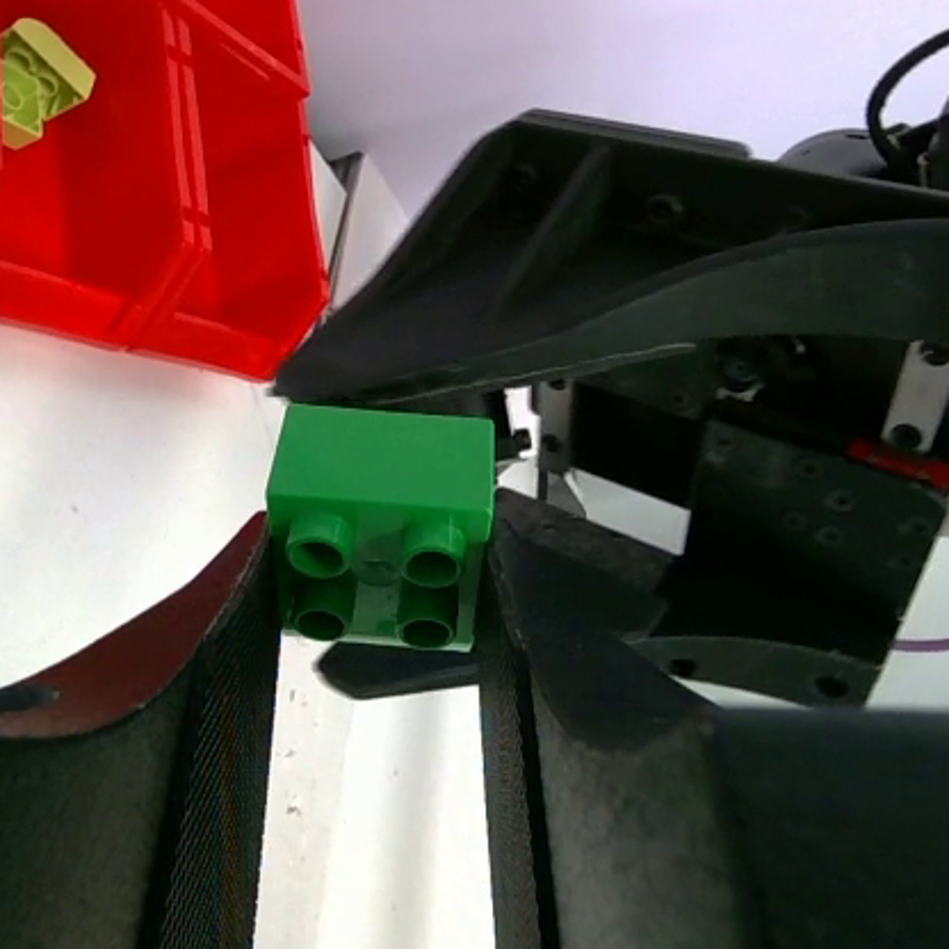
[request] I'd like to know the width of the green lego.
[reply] ~3.0 cm
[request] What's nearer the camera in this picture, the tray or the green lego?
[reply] The green lego
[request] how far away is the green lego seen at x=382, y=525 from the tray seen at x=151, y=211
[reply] ~36.1 cm
